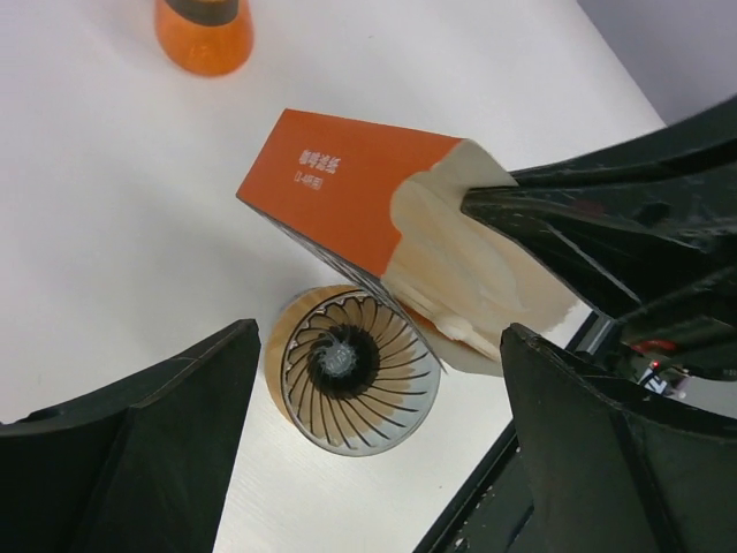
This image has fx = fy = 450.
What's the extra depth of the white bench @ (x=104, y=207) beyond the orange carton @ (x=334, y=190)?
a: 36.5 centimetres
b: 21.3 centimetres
b
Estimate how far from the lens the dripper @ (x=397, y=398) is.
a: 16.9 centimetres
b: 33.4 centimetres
b
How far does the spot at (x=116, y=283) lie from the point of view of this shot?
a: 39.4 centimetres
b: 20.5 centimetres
a
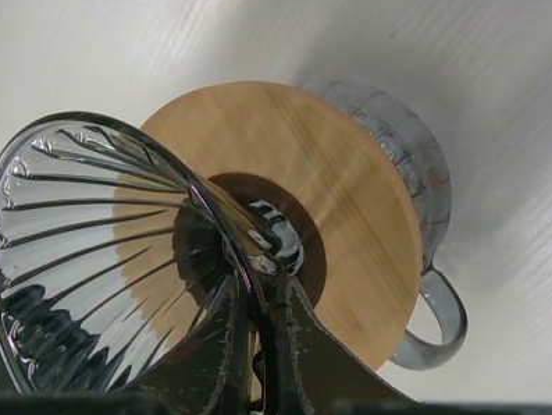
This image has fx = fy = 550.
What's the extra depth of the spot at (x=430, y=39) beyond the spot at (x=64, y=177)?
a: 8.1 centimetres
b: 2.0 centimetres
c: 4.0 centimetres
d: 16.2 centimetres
a
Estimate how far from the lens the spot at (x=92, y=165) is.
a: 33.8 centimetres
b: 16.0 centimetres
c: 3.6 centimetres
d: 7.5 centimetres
b
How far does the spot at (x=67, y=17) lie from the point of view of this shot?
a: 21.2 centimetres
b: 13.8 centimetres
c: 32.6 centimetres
c
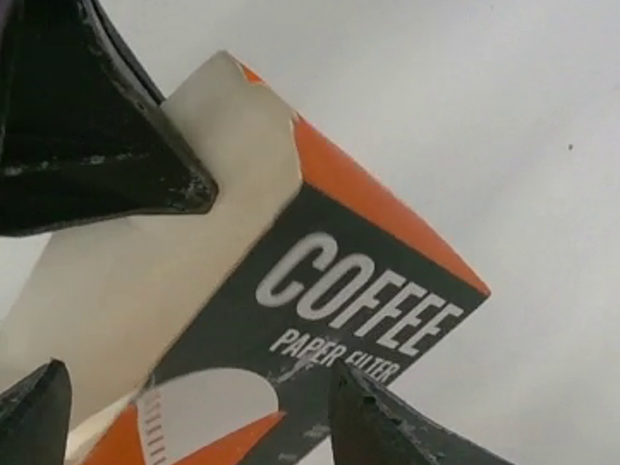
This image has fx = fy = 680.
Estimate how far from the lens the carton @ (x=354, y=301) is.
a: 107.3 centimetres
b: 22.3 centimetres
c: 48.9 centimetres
b
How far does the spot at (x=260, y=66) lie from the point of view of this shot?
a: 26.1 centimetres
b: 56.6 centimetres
b
